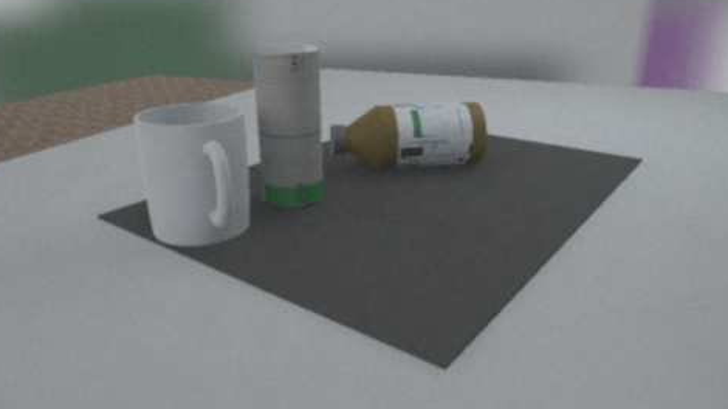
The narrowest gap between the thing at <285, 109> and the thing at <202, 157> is 20 millimetres.
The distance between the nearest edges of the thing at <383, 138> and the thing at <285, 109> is 50 millimetres.
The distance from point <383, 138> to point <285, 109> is 128 millimetres.
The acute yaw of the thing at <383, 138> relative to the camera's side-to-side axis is 11°.
